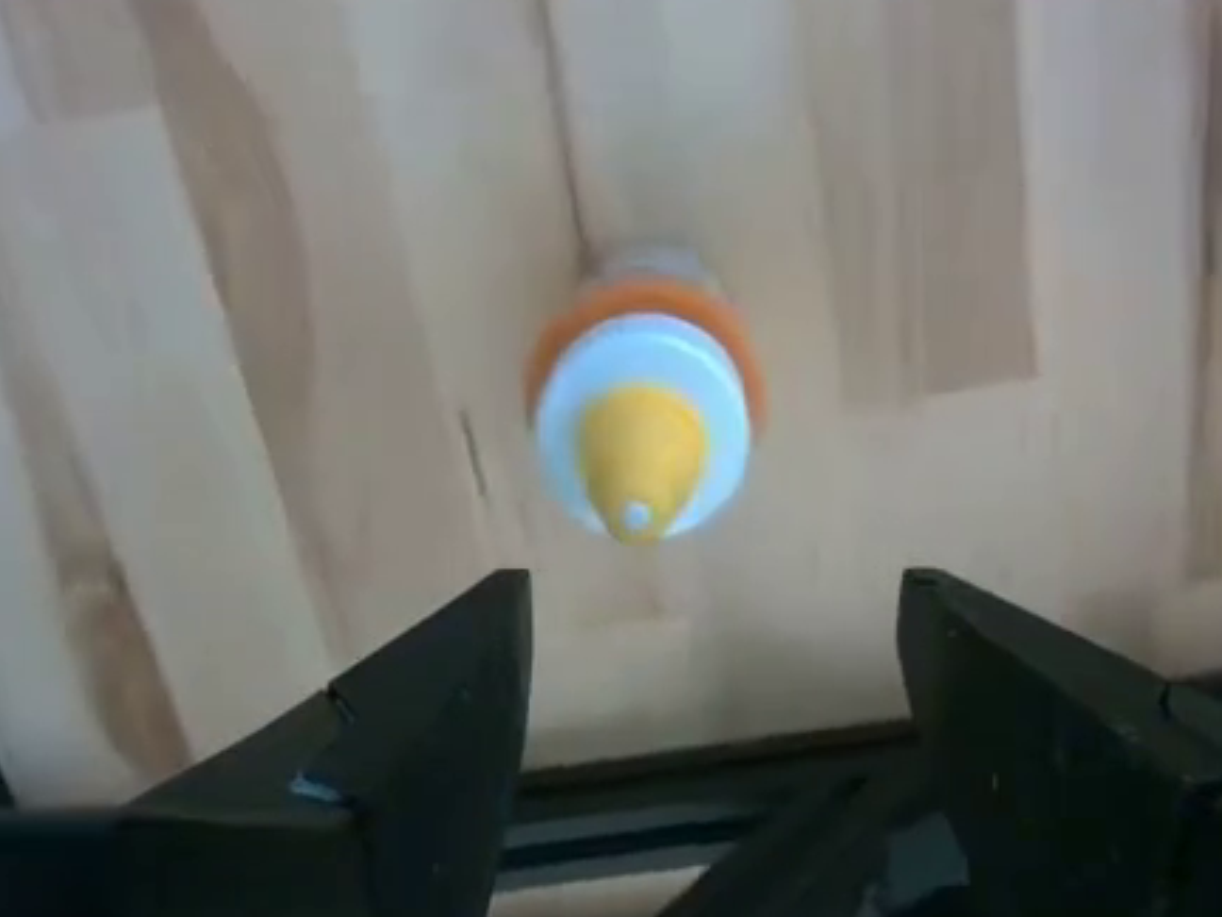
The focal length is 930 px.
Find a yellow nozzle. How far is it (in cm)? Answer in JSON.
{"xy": [643, 440], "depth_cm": 14.1}
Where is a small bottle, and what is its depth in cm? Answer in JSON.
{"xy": [643, 372], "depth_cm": 14.5}
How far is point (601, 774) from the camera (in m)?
0.236
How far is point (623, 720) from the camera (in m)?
0.235
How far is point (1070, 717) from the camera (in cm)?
7.5
